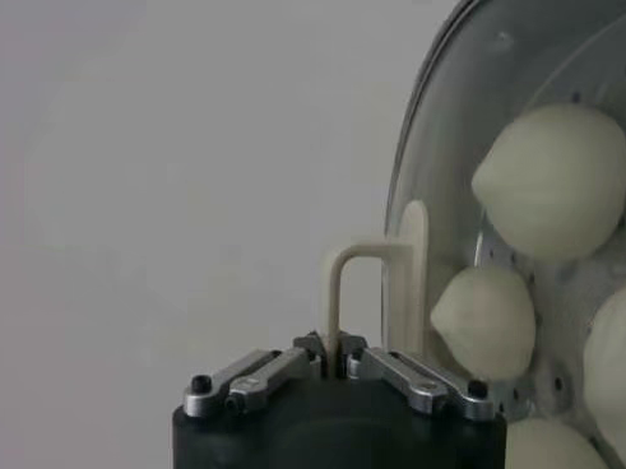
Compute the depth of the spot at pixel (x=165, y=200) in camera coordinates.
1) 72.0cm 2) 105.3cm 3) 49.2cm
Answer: 3
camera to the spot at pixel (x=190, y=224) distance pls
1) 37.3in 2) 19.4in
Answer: 2
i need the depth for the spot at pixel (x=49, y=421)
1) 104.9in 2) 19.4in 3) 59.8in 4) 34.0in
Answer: 2
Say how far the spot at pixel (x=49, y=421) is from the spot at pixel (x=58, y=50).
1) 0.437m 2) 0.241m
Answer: 1
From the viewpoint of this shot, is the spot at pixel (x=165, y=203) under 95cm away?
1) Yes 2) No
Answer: 1
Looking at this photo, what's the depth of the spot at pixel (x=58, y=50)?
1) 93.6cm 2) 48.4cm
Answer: 2
